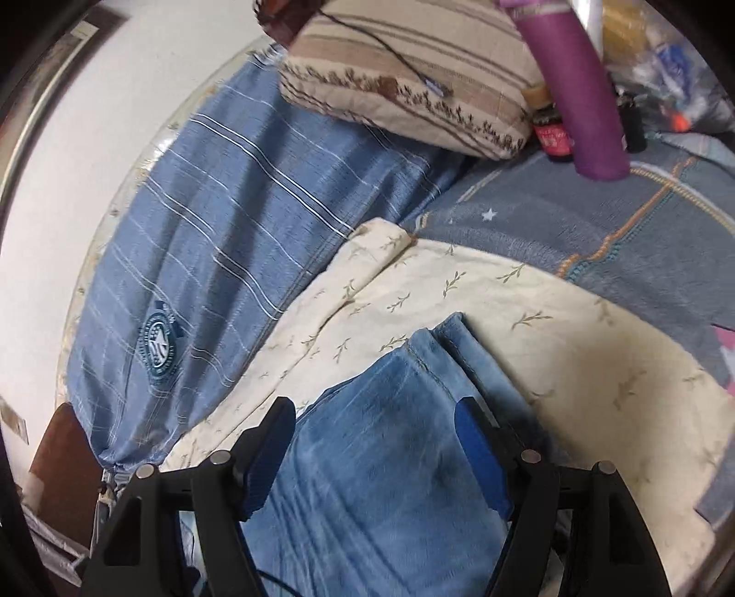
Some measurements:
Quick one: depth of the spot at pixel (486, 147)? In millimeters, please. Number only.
256
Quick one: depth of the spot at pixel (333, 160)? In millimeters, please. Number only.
372
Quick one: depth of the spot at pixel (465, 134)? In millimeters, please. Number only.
247
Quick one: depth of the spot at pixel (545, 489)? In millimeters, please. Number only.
56
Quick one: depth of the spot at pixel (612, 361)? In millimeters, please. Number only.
109
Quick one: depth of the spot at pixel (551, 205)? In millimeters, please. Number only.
198
